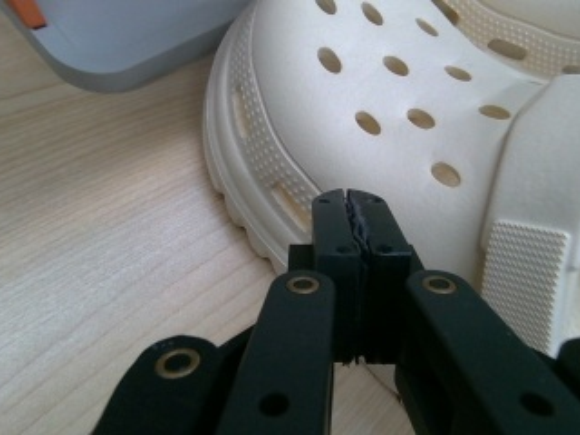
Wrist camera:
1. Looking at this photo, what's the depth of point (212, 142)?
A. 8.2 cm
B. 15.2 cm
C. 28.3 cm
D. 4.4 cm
B. 15.2 cm
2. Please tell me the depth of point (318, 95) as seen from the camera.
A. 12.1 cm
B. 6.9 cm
A. 12.1 cm
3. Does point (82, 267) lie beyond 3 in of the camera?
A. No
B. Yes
B. Yes
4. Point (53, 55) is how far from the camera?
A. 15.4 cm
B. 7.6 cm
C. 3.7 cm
A. 15.4 cm
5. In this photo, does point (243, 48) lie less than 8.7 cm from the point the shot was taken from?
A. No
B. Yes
A. No
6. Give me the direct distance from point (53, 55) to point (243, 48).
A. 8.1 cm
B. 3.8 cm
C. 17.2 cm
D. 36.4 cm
A. 8.1 cm
